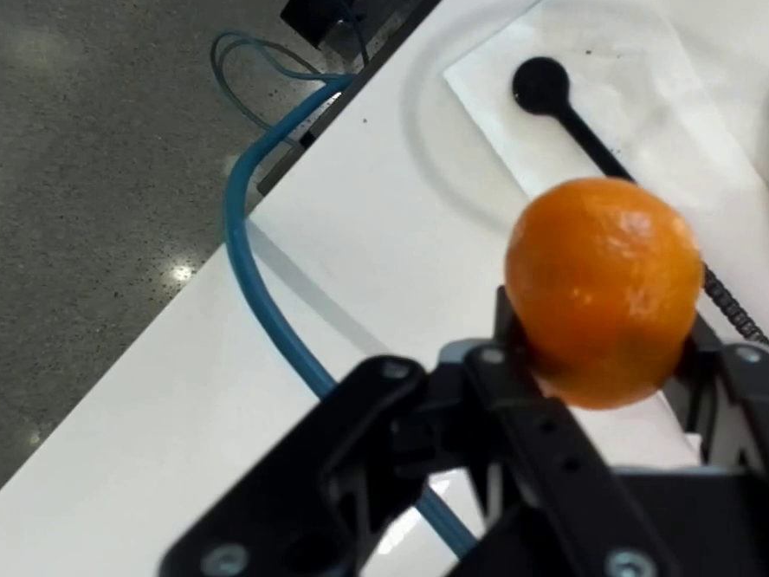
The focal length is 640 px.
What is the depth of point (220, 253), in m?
0.265
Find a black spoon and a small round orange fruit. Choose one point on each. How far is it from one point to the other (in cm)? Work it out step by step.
Black spoon: at (542, 87), depth ≈ 24.1 cm
Small round orange fruit: at (604, 291), depth ≈ 13.7 cm
Offset in the image plane ≈ 7.4 cm
Depth offset = 24.1 - 13.7 = 10.4 cm
Straight-line distance = sqrt(offset in the image plane^2 + depth offset^2) = sqrt(7.4^2 + 10.4^2) = 12.8 cm
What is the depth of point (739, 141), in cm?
24.7
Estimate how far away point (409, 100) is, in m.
0.248
